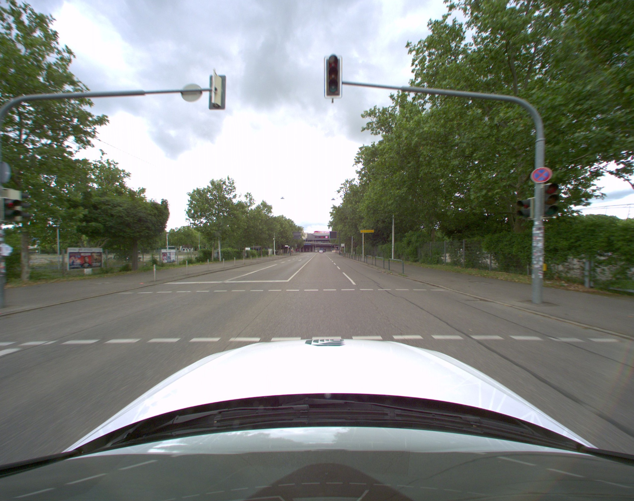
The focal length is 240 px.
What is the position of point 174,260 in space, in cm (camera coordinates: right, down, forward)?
(-1359, 107, 2186)

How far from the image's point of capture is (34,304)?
23.1 feet

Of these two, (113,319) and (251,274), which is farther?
(251,274)

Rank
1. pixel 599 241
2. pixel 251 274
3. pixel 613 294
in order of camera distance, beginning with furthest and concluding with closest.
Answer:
pixel 251 274 → pixel 599 241 → pixel 613 294

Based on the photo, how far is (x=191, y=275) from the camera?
1496 cm

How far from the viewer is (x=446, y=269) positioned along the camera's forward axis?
1622cm

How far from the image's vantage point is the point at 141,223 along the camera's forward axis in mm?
14640

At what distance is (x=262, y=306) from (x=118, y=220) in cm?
1277

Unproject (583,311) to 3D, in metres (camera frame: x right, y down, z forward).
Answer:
(6.31, 1.48, 5.70)

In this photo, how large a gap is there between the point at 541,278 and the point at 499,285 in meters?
2.90

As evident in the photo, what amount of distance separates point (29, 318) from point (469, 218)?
33.5 m

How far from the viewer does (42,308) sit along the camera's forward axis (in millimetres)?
6804

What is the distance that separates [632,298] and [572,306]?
2685mm

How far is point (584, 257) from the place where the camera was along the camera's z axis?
9.03m

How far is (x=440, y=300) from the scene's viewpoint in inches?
280

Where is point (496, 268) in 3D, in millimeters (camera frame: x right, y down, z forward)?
(10223, 1113, 13813)

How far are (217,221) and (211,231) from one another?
6.26ft

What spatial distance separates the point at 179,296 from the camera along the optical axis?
8.05m

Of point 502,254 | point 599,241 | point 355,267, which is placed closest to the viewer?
point 599,241

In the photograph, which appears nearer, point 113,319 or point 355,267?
point 113,319

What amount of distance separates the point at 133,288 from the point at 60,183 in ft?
18.1

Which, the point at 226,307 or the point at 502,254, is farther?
the point at 502,254

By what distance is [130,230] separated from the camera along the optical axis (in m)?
14.4
